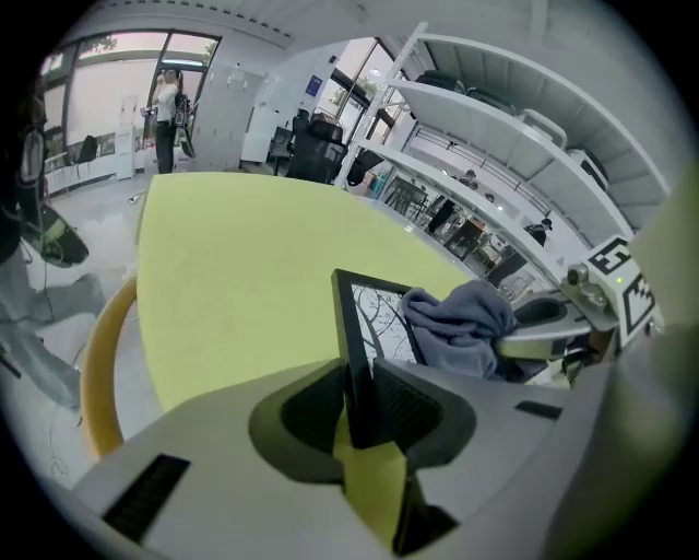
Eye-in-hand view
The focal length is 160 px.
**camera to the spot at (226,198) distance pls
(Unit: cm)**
21.7 centimetres

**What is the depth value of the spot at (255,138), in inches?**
84.9 inches

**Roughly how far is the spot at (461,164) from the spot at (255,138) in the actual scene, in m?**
5.549 metres

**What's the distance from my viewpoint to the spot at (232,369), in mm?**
80 millimetres

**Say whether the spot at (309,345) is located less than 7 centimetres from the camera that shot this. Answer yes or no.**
no

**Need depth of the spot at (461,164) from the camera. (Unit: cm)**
395.1 centimetres

